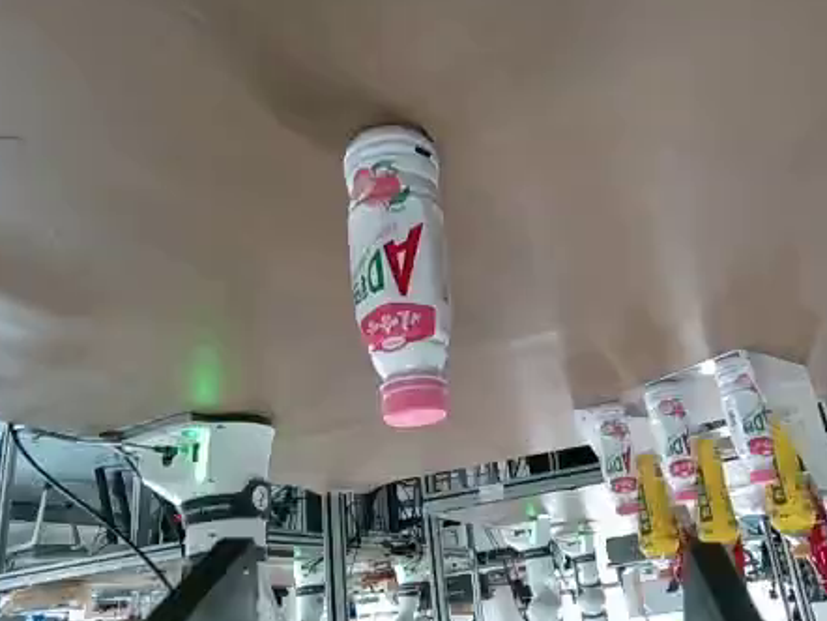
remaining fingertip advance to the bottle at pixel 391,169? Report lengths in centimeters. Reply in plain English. Something like 34.1 cm.
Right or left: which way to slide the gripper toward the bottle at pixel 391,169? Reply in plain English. Looks like left.
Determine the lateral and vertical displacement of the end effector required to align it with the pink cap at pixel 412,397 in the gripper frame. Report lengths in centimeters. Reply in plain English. It's 5.8 cm left and 3.6 cm down.
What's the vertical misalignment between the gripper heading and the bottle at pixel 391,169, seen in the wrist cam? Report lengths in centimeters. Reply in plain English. Just 10.5 cm up.
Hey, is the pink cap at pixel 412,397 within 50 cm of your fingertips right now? yes
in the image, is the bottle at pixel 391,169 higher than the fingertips Yes.
